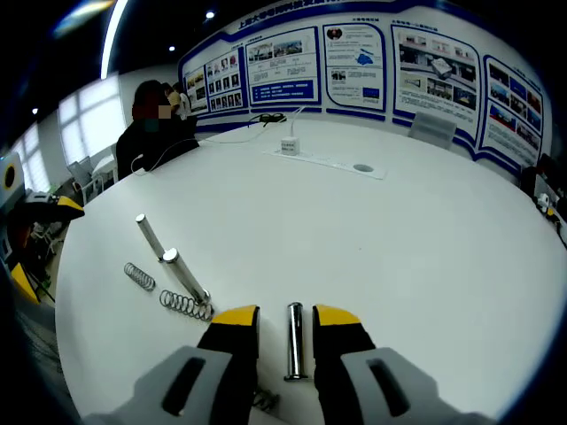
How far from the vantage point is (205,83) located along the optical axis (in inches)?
106.58

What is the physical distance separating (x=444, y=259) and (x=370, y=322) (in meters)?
0.120

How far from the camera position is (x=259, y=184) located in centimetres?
30.5

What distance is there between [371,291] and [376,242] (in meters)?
0.063

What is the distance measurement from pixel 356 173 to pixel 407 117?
1801 mm

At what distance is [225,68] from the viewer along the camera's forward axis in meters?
2.265

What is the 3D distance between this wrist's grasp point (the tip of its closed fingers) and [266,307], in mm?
23

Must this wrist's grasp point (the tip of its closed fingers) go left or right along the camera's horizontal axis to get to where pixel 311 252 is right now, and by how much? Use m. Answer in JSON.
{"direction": "right", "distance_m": 0.020}

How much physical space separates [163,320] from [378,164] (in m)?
0.446

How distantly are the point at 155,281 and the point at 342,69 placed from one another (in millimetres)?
2275

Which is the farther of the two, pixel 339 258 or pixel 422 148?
pixel 422 148

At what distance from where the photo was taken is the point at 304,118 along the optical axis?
2.156 metres

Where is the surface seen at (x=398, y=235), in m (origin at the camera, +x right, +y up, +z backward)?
(0.128, -0.020, -0.186)

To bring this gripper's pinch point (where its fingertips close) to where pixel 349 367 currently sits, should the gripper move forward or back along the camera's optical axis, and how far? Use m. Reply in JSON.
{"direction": "back", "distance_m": 0.078}

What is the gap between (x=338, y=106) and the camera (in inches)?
70.84

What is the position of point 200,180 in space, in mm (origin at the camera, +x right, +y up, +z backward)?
(-175, 79, -344)

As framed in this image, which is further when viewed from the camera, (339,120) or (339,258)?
(339,120)

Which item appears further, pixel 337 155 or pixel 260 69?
pixel 260 69

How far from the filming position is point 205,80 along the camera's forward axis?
2646 mm

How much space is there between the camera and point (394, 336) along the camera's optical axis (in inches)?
3.96

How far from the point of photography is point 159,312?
12.3cm

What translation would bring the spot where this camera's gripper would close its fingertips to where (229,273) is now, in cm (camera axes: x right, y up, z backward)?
(-5.7, 1.1, -3.7)

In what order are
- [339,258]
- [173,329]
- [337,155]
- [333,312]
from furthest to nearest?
[337,155]
[339,258]
[173,329]
[333,312]

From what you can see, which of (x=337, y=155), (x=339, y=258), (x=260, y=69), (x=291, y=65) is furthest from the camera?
(x=260, y=69)

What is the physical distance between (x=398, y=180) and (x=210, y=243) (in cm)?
32.8

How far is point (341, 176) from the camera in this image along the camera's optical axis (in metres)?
0.313

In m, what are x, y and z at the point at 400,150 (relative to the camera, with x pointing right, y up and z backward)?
(0.355, 0.216, -0.478)
